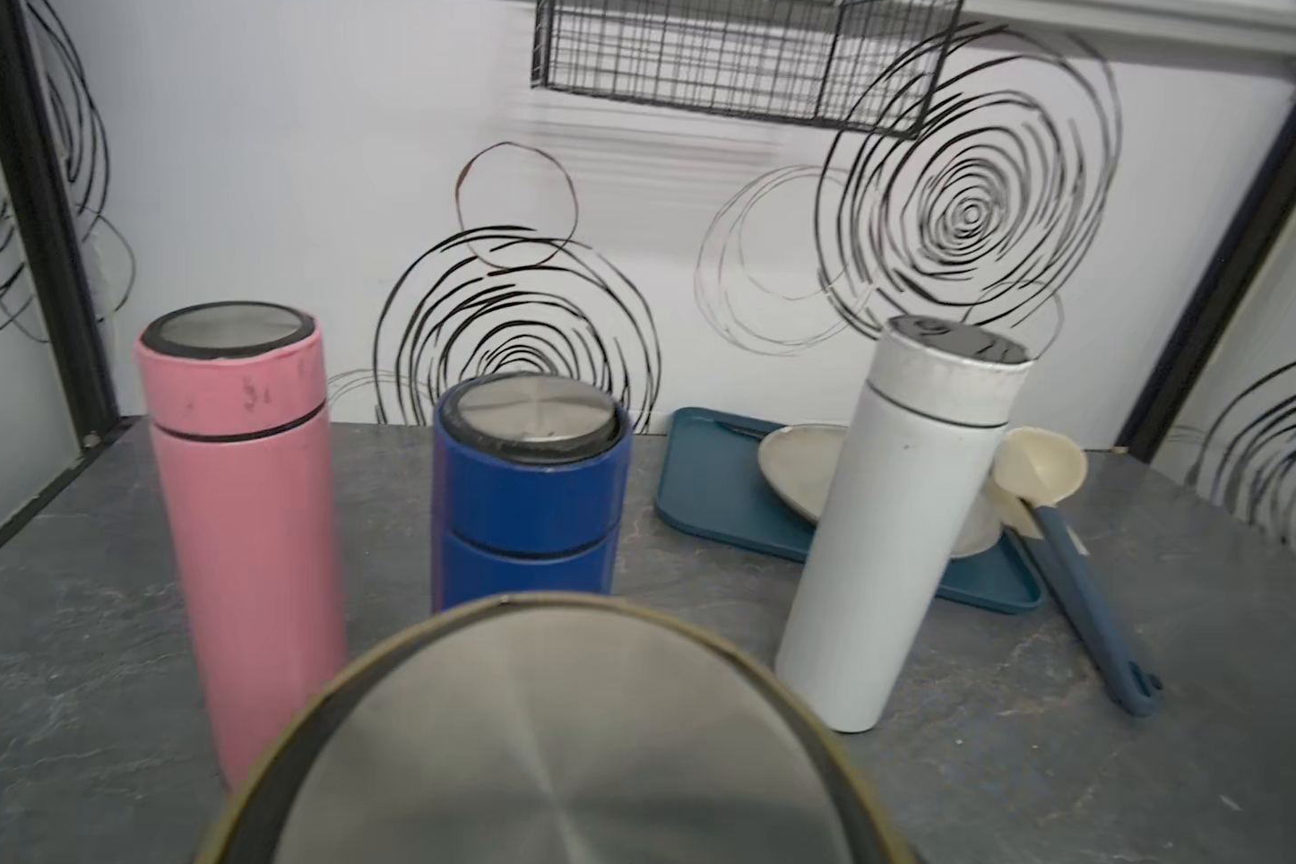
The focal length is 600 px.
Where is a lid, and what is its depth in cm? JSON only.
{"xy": [519, 417], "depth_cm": 18.6}
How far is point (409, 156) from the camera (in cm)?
57.5
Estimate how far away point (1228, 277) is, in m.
0.659
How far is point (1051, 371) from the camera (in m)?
0.717
